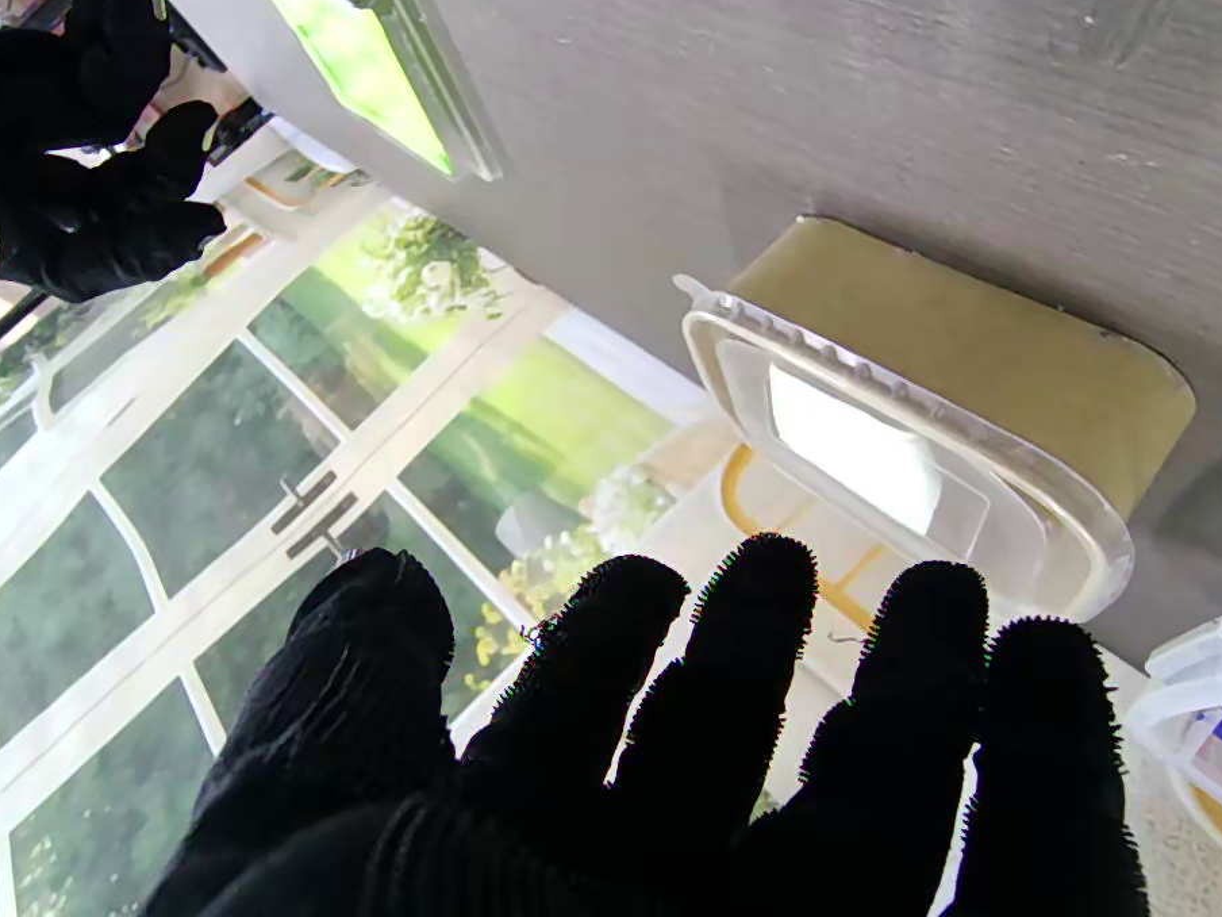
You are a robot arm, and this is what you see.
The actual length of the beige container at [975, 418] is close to 15.3cm.
